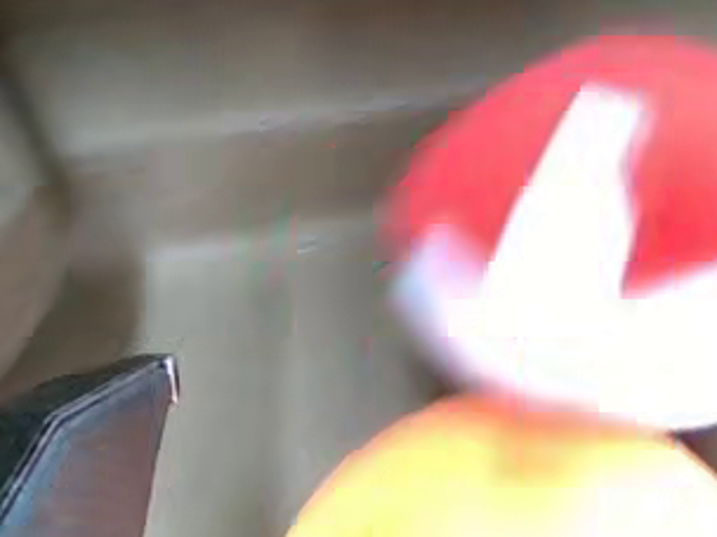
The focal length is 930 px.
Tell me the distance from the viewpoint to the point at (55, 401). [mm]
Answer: 83 mm.
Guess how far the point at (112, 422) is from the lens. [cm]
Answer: 8.8 cm.
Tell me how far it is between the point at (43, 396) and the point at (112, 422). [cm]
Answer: 0.7 cm.
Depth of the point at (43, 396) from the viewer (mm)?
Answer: 86 mm.
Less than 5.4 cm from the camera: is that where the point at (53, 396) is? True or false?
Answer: False.
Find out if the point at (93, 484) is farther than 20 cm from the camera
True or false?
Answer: False.
